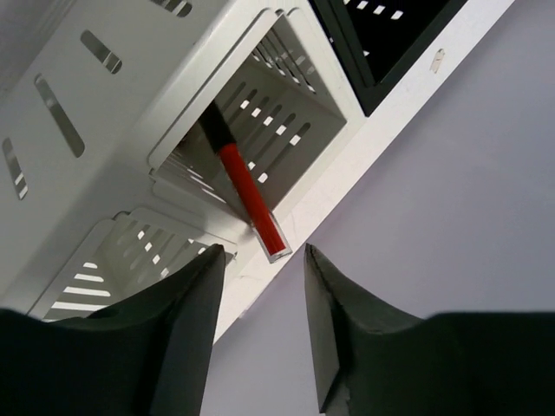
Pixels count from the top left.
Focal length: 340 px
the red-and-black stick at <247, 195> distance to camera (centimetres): 17
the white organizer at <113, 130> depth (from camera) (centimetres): 11
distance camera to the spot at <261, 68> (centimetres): 21
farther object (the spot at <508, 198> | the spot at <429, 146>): spot at <429, 146>
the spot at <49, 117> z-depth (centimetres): 14
